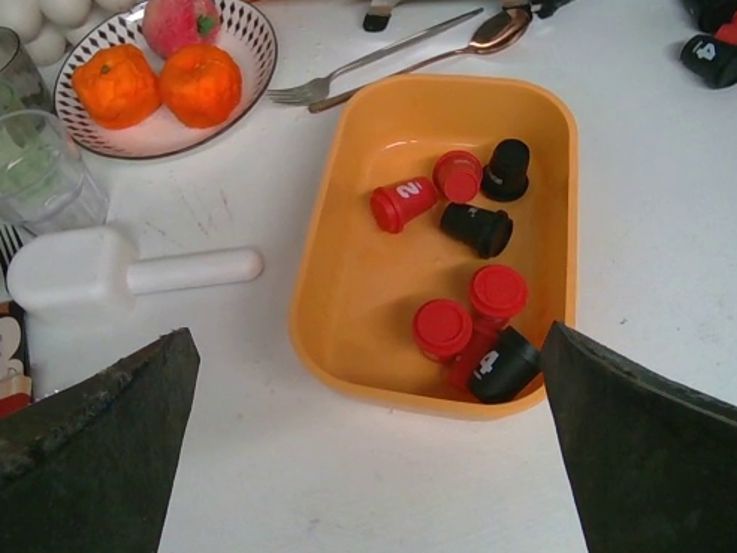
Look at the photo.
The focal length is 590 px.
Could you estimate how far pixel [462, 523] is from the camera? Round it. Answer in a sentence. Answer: The distance from the camera to pixel [462, 523] is 35 cm.
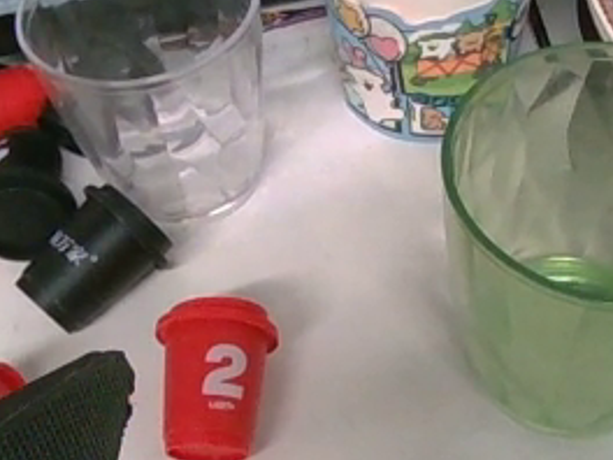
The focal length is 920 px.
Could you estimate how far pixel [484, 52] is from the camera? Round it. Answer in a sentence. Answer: The distance from the camera to pixel [484, 52] is 31 cm.
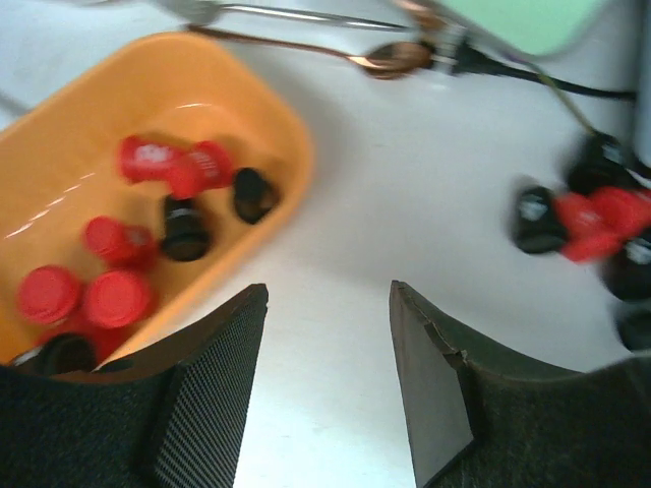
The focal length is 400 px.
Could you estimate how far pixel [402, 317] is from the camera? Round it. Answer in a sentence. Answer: The distance from the camera to pixel [402, 317] is 12 cm.
